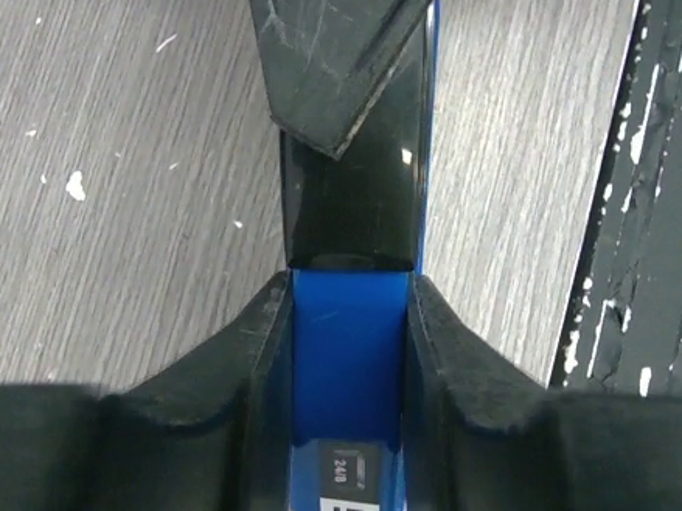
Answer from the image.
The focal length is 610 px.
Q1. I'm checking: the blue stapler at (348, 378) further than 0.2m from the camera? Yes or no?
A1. No

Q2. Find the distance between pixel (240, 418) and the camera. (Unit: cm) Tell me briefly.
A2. Looking through the camera, pixel (240, 418) is about 7.3cm away.

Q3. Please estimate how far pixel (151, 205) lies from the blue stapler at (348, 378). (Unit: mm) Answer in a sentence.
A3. In the real scene, pixel (151, 205) and the blue stapler at (348, 378) are separated by 138mm, point to point.

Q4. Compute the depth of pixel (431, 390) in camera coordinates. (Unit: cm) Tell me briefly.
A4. Pixel (431, 390) appears at a camera distance of 8.1cm.

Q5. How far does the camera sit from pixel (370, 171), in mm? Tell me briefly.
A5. The estimated depth of pixel (370, 171) from the camera is 109mm.

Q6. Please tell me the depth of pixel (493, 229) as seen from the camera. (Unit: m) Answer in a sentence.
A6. Relative to the camera, pixel (493, 229) sits at a depth of 0.231m.

